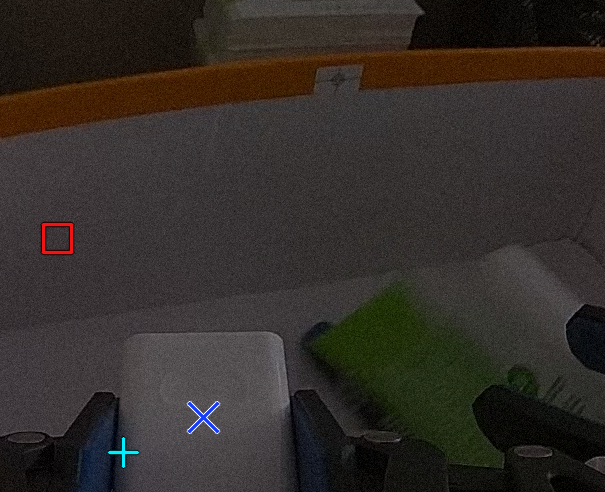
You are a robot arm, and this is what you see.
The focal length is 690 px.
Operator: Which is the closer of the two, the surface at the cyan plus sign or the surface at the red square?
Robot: surface at the cyan plus sign
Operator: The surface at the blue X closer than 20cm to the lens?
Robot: Yes.
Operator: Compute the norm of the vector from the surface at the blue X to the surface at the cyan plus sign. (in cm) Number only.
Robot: 1.8
